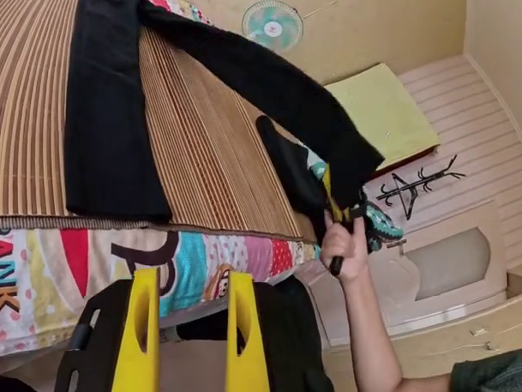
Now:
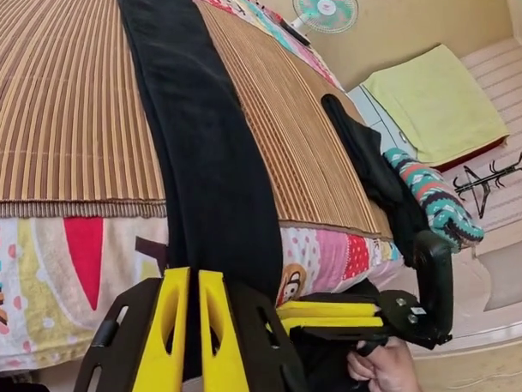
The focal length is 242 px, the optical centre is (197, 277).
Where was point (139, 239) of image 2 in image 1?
[114, 245]
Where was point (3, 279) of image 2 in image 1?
[18, 275]
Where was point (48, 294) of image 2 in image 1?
[51, 287]
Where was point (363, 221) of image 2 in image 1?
[286, 227]
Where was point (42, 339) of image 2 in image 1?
[44, 323]
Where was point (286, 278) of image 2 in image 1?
[220, 275]
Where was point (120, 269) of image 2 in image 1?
[101, 269]
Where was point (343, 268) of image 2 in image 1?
[268, 266]
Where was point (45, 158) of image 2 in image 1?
[41, 181]
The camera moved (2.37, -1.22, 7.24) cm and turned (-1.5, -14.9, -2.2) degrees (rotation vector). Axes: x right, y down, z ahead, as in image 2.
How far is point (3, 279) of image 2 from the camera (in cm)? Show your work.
Match in image 1: (18, 275)
Lens distortion: too large to triangulate
Estimated depth ≈ 12.4 cm
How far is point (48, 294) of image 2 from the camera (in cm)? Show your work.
Match in image 1: (51, 287)
Lens distortion: too large to triangulate
Estimated depth ≈ 14.2 cm
